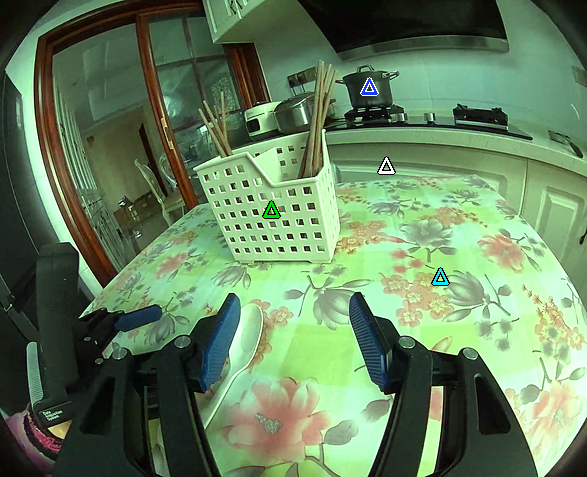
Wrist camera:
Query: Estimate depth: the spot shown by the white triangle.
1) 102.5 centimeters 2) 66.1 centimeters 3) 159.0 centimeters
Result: 2
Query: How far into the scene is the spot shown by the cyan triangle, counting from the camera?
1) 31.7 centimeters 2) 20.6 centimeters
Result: 2
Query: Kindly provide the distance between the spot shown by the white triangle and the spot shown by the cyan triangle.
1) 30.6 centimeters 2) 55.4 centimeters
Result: 2
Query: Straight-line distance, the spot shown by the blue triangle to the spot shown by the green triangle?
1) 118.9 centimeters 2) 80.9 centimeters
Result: 2
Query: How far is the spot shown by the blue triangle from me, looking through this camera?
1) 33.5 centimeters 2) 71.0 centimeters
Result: 2
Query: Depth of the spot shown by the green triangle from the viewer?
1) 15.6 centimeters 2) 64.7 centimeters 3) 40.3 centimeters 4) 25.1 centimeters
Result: 4
